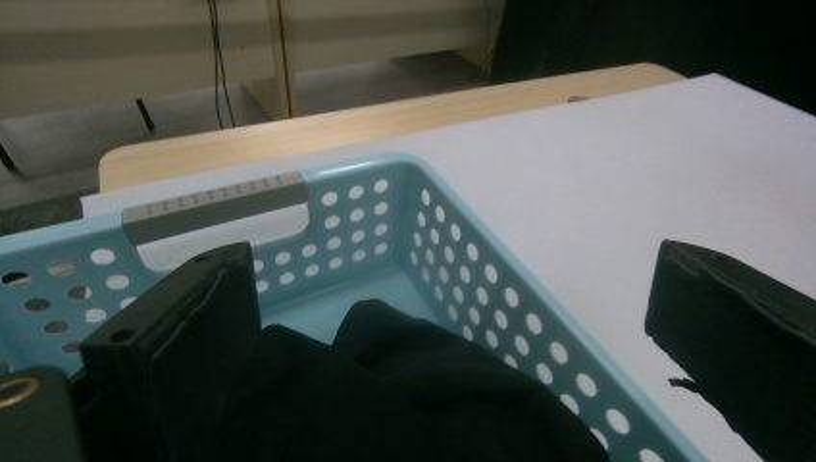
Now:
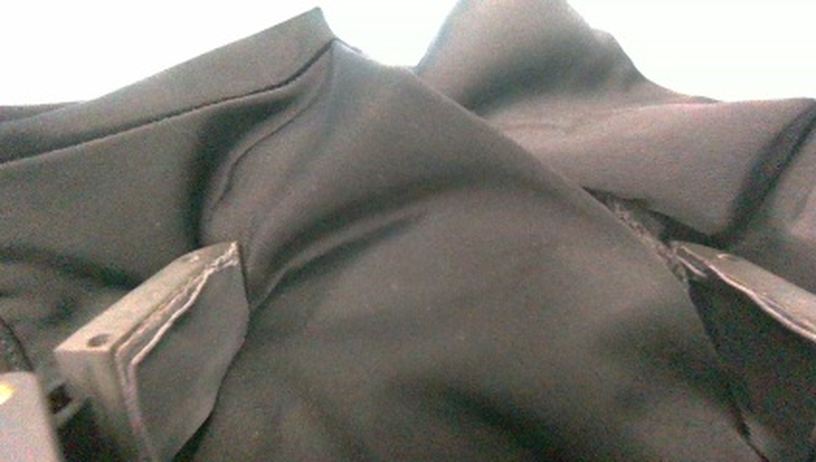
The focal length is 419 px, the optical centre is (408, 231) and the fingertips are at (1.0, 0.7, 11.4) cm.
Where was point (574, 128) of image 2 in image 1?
[424, 366]
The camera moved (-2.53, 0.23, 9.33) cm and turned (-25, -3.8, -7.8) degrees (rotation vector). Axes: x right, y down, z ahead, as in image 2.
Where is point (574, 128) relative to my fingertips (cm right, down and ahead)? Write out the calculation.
Same point in image 1: (424, 366)
Lens distortion: small
With the camera's turn undone = (424, 366) rotated by (25, 3.8, 7.8) degrees = (446, 182)
Disparity in x = 446 - 574 = -128 px
Pixels from centre = 446 - 408 = 38 px
Depth = (focal length * move right - pixels from centre * move ahead) / disparity = (419 * (-2.53) - 38 * 9.33) / (-128) = (-1060.07 - 354.54) / (-128) = -1414.61 / (-128) = 11.1 cm
Right of the camera = (x - centre x) * depth / focal length = (574 - 408) * 11.1 / 419 = 4.4 cm
Down from the camera = (y - centre y) * depth / focal length = (128 - 231) * 11.1 / 419 = -2.7 cm
Offset = (right, down, depth) - fingertips = (4.4, -2.7, 11.1) - (1.0, 0.7, 11.4) = (3.4, -3.4, -0.3) cm
Between the fingers? no
